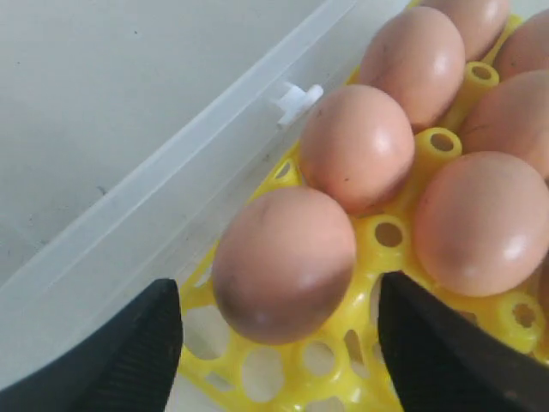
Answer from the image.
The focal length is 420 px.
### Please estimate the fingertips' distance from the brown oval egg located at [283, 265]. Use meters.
0.012 meters

